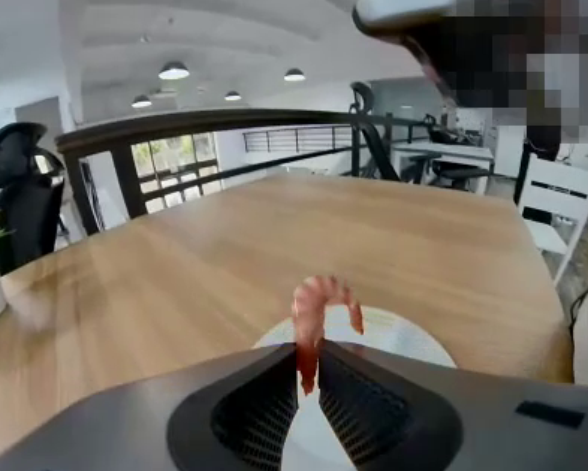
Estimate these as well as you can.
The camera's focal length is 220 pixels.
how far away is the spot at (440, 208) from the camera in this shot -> 0.446m
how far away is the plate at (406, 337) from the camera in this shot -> 0.170m
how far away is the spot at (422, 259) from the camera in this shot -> 0.289m
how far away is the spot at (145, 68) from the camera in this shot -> 4.732m
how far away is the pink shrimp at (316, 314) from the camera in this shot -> 0.106m
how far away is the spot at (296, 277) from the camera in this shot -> 0.282m
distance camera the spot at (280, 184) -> 0.741m
